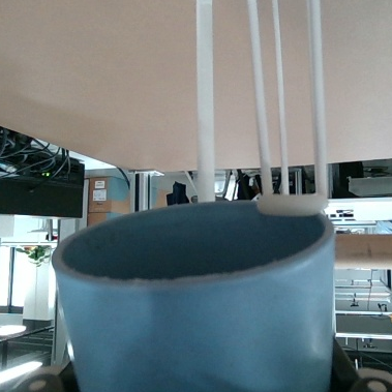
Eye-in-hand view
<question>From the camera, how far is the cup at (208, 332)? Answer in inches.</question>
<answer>3.0 in.</answer>
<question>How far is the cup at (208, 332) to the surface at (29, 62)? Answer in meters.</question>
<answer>0.382 m.</answer>
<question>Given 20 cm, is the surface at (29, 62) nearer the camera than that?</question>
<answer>No.</answer>
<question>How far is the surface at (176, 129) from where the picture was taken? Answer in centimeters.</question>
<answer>59.7 cm.</answer>
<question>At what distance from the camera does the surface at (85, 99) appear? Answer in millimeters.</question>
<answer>482 mm.</answer>
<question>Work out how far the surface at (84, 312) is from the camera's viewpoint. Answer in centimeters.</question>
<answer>8.5 cm.</answer>
